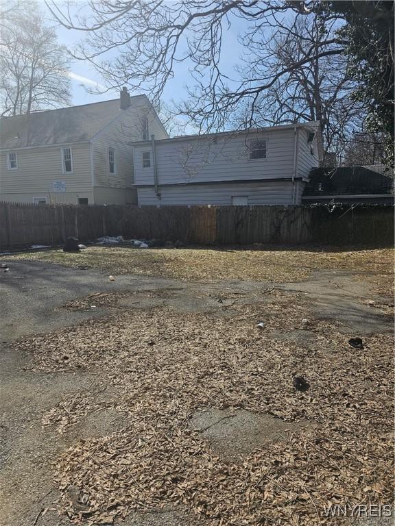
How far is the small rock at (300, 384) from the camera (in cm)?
258.0
